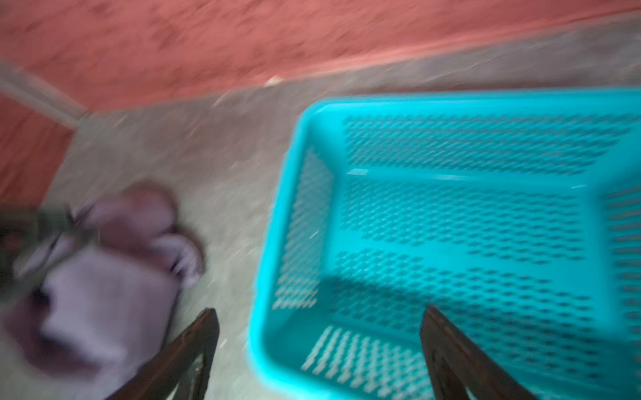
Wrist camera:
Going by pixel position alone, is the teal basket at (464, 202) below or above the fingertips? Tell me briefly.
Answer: In the photo, the teal basket at (464, 202) is above the fingertips.
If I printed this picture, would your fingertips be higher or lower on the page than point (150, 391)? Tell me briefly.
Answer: In the picture, the fingertips appear higher than point (150, 391).
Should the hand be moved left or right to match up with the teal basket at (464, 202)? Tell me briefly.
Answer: Confirmed: right.
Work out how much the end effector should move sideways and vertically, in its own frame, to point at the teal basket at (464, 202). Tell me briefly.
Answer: Go 186mm right and 46mm down.
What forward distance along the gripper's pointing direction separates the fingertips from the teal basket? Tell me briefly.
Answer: 191mm or so.
